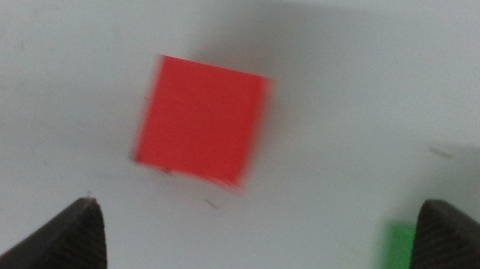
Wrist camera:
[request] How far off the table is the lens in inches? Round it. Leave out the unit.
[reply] 11
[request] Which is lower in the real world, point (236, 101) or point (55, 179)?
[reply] point (55, 179)
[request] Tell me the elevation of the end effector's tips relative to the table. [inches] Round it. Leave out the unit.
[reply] 6
